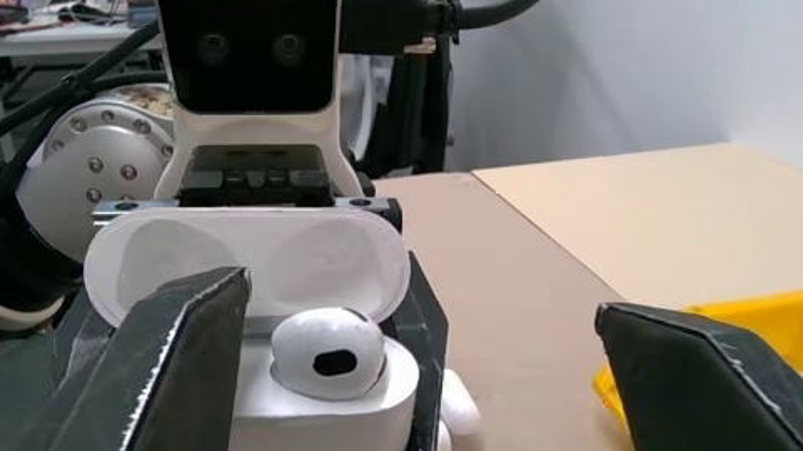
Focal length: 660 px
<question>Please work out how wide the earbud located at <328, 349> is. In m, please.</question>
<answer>0.018 meters</answer>
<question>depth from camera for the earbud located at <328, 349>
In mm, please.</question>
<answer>103 millimeters</answer>
